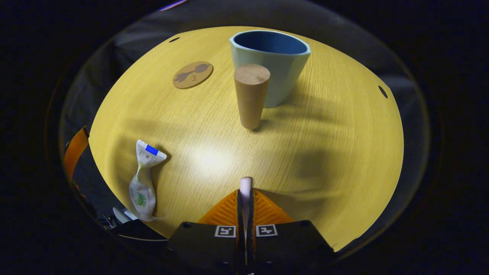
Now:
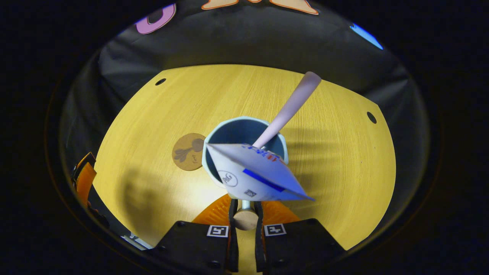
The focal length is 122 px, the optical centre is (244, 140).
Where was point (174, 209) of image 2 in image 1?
[158, 130]
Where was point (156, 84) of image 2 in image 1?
[169, 41]
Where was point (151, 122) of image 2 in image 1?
[160, 63]
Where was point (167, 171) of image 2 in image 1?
[164, 93]
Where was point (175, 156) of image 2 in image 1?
[176, 78]
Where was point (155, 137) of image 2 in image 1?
[161, 72]
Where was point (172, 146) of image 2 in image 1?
[176, 73]
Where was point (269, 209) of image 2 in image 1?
on the gripper
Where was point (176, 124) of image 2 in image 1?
[184, 60]
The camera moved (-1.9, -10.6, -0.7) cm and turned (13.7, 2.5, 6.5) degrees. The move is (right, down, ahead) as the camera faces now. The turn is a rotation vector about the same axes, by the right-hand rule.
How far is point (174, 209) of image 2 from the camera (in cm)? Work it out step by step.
In image 1: (158, 130)
Lens distortion: too large to triangulate
Estimated depth ≈ 15.9 cm
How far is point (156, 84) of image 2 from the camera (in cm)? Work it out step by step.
In image 1: (169, 41)
Lens distortion: too large to triangulate
Estimated depth ≈ 37.9 cm
